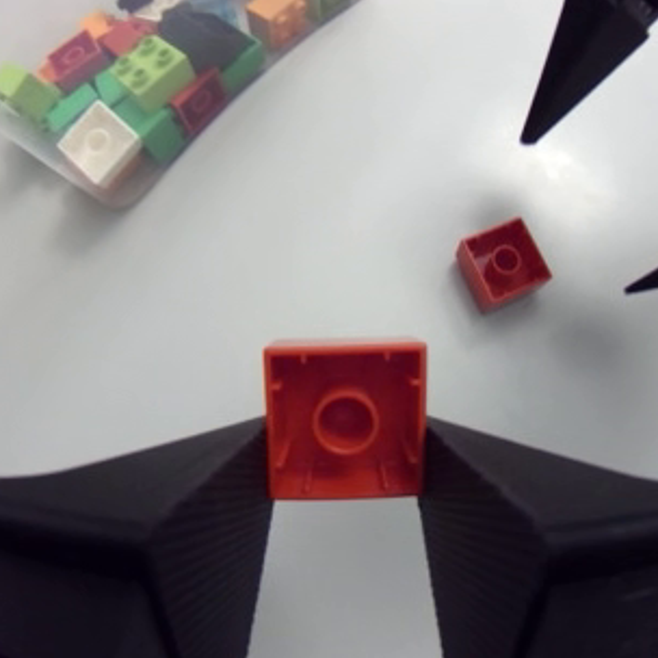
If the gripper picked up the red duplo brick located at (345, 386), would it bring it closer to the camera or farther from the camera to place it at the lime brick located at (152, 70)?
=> farther
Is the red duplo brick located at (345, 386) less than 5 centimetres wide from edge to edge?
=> yes
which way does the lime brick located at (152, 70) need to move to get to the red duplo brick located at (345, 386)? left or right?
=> right
